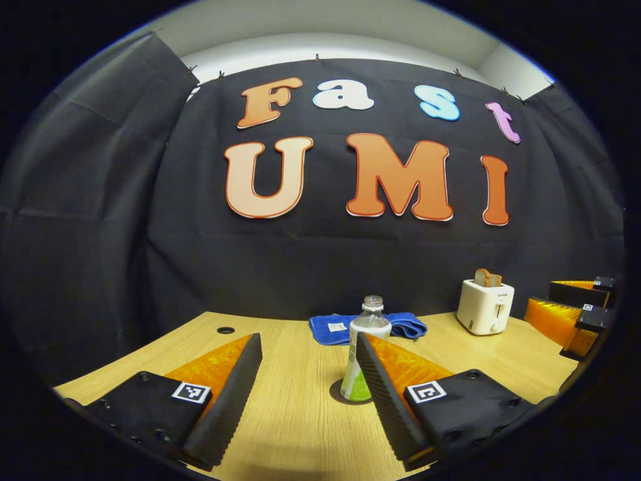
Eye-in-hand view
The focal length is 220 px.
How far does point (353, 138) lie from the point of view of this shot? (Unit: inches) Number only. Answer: 24.7
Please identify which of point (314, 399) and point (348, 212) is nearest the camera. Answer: point (314, 399)
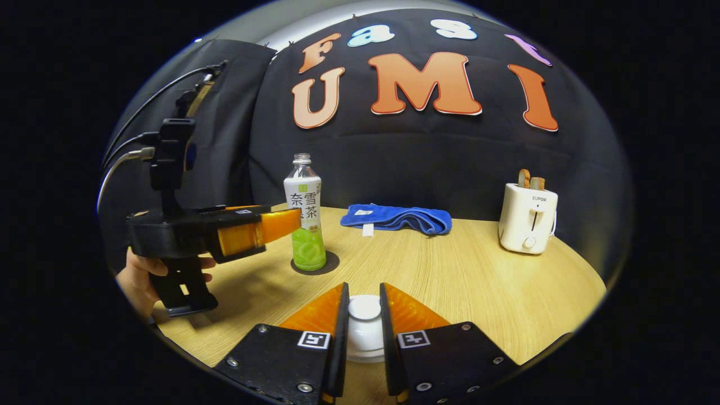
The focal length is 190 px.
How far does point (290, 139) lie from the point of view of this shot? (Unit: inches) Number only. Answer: 26.2
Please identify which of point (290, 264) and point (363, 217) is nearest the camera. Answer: point (290, 264)
